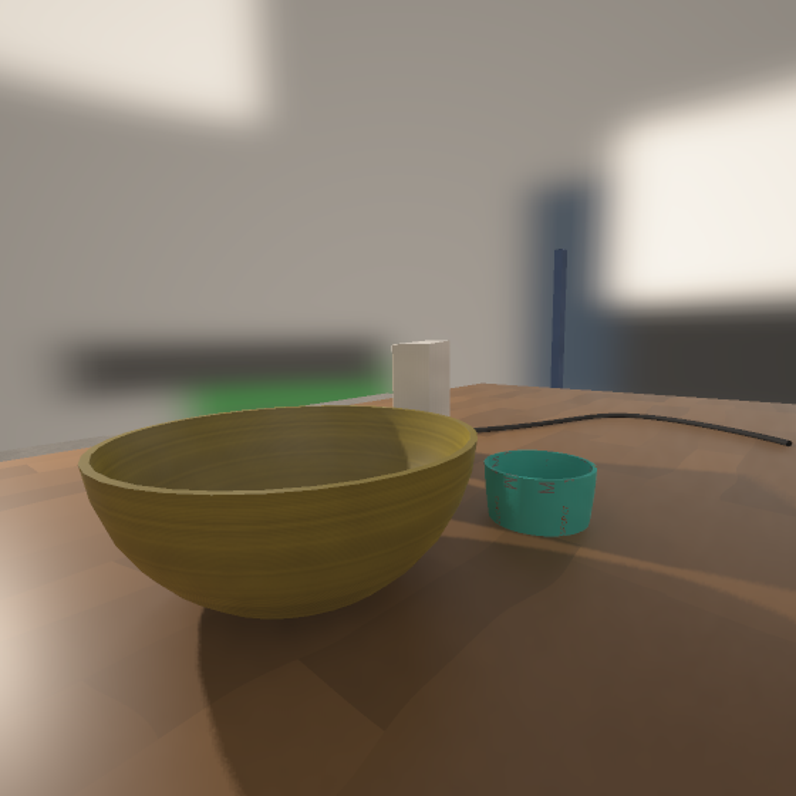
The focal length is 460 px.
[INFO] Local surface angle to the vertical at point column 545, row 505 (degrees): 5
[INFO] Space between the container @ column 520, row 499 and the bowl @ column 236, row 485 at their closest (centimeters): 3.5
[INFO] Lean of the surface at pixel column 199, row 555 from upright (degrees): 19
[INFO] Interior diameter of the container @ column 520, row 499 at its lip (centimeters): 5.6
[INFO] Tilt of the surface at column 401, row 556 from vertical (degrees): 30
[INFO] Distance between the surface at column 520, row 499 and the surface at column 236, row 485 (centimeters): 14.9
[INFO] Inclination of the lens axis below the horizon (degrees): 8
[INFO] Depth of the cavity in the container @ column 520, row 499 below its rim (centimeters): 2.5
